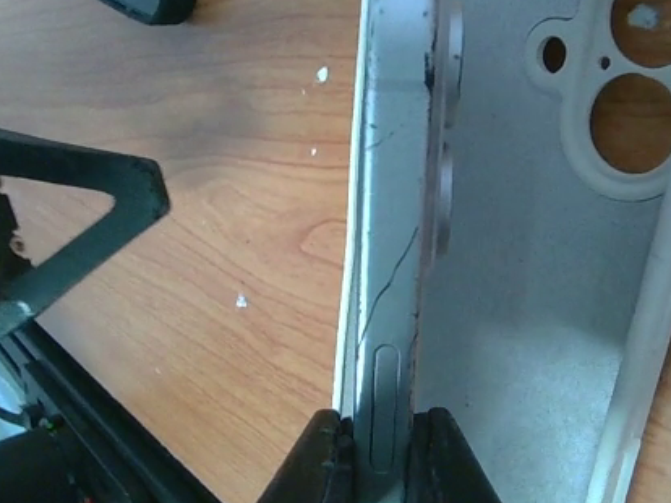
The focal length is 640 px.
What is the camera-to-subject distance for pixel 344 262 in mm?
174

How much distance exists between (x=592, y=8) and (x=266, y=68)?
10.5cm

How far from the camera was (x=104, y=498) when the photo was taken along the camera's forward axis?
1.183 feet

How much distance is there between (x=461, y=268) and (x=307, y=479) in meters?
0.073

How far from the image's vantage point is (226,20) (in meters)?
0.197

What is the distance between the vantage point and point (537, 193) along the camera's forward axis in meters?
0.117

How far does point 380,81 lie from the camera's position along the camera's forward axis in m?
0.067

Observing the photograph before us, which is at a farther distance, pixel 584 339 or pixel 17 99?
pixel 17 99

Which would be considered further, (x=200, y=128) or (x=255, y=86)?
(x=200, y=128)

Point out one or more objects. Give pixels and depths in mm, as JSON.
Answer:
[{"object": "phone", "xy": [399, 236], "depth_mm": 73}]

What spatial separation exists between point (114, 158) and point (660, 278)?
132 millimetres

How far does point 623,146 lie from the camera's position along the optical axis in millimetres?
107

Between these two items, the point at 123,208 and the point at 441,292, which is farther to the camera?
the point at 123,208

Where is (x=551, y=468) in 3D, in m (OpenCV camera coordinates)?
(0.044, 0.043, 0.127)

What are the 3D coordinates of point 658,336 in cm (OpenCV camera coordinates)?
(5.4, 1.4, 10.3)

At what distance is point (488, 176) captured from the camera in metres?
0.124

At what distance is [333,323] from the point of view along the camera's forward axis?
185mm

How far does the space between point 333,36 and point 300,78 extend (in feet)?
0.058
